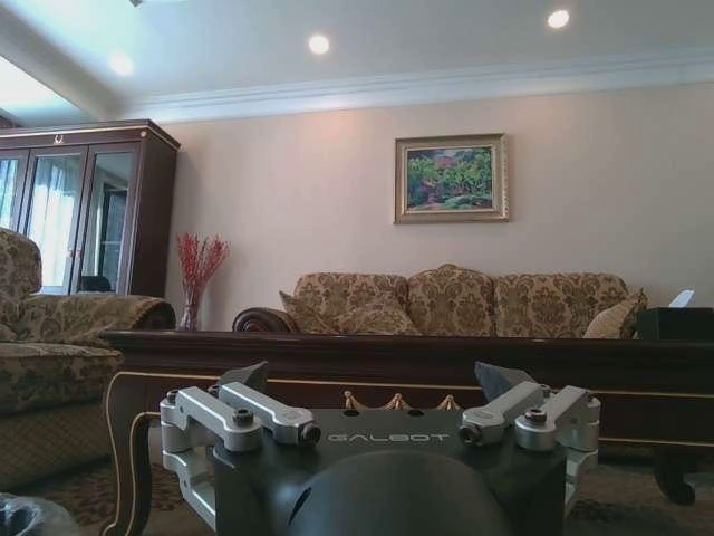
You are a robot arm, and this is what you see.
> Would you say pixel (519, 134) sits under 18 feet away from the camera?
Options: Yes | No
Yes
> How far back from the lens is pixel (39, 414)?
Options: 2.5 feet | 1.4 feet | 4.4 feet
4.4 feet
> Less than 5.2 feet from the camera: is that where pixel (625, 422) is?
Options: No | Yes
Yes
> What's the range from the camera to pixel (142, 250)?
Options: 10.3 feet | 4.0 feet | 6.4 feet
10.3 feet
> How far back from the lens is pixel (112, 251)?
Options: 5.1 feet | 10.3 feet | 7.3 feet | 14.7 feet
10.3 feet
